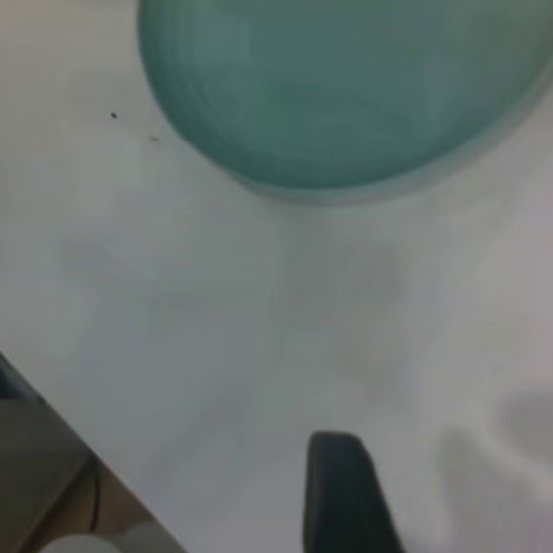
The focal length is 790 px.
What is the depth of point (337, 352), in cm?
35.2
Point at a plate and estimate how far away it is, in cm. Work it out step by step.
Pixel: (356, 80)
Endpoints: (151, 88), (544, 88)
Size in the image = 544 − 151 = 393 px
Physical size ≈ 17.2 cm
Depth = focal length × physical size / size in the image = 790 × 17.2 / 393 = 34.6 cm
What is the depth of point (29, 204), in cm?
43.5
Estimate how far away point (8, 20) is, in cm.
46.6
